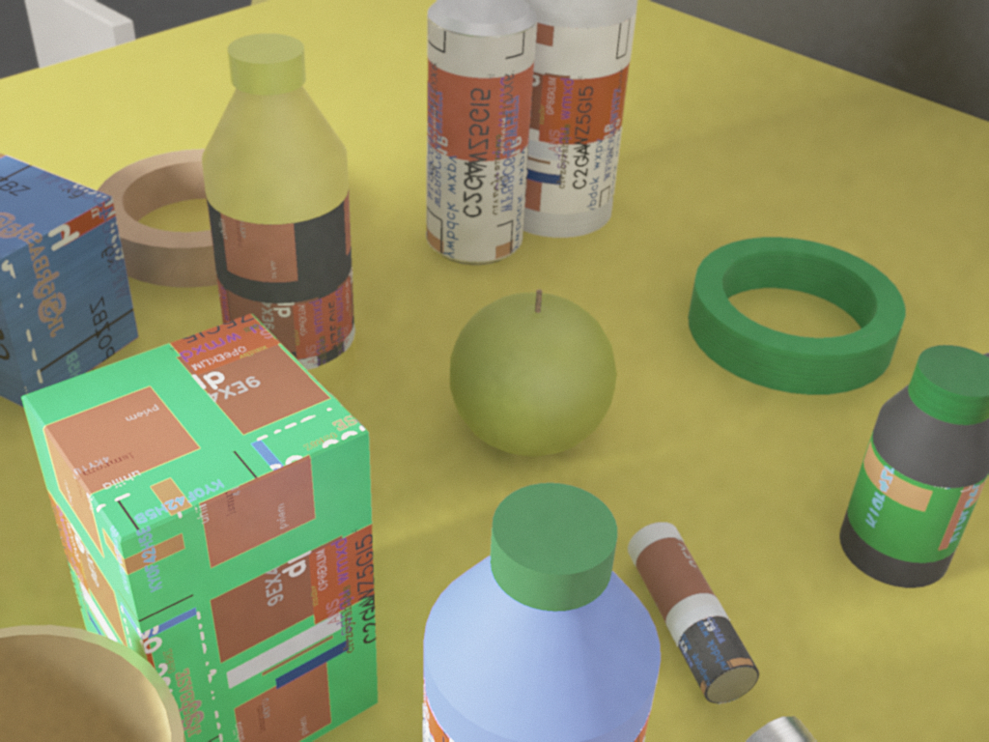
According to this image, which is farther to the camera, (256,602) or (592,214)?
(592,214)

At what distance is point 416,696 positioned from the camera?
15.69 inches

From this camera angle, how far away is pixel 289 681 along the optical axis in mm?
356

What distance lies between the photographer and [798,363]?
1.736 feet

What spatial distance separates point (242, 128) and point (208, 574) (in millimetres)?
211

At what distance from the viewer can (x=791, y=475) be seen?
495 millimetres

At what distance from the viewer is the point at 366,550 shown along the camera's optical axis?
0.345 meters

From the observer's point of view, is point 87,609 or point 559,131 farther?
point 559,131

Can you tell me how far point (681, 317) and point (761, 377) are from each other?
6.2cm

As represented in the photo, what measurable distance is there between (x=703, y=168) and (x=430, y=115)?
0.703 feet

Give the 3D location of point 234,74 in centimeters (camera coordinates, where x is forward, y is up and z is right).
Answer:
(44.6, 11.6, -10.2)

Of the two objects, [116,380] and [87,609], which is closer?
[116,380]

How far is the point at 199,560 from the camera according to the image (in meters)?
0.302

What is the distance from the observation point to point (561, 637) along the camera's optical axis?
271 mm

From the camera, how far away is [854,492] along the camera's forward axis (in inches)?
17.76

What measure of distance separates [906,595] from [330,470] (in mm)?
251

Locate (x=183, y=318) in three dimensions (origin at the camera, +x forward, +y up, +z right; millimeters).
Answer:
(566, 26, -155)
